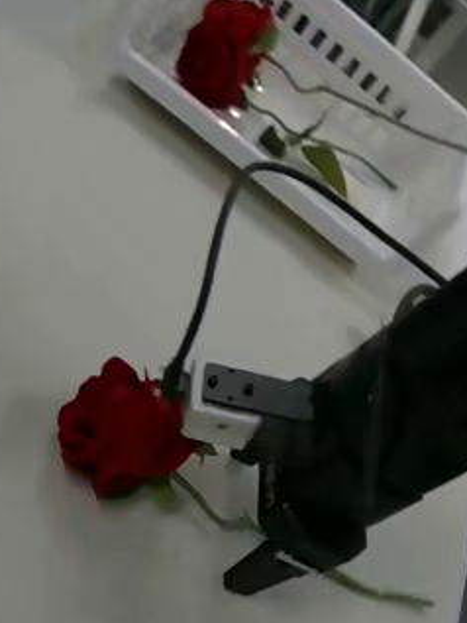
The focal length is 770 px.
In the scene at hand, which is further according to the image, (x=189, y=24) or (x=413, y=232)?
(x=189, y=24)

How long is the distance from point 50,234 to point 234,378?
23.6cm

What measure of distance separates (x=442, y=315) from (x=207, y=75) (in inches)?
20.38

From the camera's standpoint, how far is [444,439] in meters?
0.361

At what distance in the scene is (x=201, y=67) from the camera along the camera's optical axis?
2.598ft

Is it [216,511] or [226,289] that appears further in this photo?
[226,289]

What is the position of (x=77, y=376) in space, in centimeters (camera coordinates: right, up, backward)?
(-10.4, -4.3, -51.0)

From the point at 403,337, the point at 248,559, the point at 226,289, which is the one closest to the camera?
the point at 403,337

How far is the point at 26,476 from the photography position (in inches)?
17.14

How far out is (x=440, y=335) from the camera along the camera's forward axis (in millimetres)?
340

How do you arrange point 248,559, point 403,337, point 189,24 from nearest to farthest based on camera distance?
point 403,337, point 248,559, point 189,24

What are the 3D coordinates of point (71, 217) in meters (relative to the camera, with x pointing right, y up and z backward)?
(-0.127, 0.073, -0.613)

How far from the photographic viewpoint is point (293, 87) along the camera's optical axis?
97.6 centimetres

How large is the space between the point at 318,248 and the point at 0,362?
406 mm

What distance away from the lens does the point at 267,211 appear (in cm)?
79.1

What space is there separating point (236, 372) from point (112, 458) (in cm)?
9.1

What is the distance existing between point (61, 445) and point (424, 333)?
0.715 ft

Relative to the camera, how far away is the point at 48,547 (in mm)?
414

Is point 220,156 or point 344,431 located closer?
point 344,431

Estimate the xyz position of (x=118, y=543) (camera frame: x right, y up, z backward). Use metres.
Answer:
(-0.068, -0.138, -0.443)

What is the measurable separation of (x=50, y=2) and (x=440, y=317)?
621mm

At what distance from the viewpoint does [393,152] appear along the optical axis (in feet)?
3.188

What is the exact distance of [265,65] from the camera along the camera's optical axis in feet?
3.199
